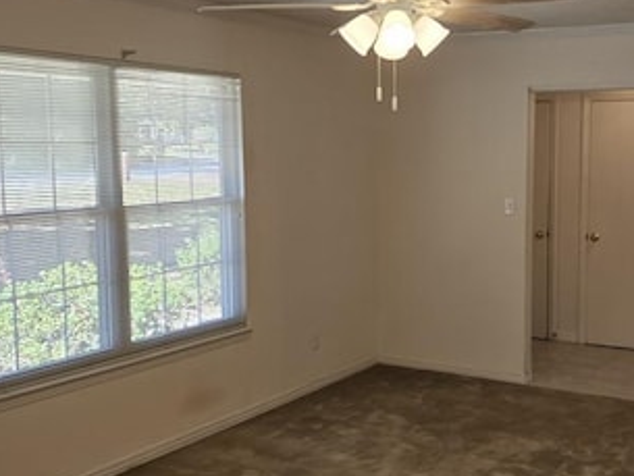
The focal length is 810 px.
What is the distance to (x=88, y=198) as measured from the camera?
3910 millimetres

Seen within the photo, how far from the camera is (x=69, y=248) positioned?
12.7 ft

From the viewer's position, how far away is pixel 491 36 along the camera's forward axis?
17.1 ft

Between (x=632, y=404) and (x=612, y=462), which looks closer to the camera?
(x=612, y=462)

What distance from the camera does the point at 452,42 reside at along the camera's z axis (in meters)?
5.39

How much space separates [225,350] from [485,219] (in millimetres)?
1959

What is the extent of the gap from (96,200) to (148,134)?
44 centimetres

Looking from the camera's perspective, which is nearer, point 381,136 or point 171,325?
point 171,325

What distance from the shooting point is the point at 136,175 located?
13.5ft

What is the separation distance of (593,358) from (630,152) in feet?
5.25

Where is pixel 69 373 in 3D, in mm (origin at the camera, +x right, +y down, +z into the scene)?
(-1113, 614, 3880)

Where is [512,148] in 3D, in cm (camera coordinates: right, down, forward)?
(129, -59, 522)

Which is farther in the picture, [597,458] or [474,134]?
[474,134]

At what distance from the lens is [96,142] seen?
3912 mm

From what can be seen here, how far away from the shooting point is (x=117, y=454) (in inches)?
162

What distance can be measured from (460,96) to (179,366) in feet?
8.37

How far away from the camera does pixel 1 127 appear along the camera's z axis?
3533 millimetres

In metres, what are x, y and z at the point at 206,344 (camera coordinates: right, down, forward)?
(-0.59, 0.58, 4.54)

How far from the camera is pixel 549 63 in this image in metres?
5.02

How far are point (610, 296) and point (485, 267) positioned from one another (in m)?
1.40

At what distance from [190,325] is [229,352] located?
33 centimetres

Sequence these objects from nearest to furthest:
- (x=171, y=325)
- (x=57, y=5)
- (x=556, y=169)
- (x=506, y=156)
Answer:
(x=57, y=5), (x=171, y=325), (x=506, y=156), (x=556, y=169)

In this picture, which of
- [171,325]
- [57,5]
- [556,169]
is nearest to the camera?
[57,5]
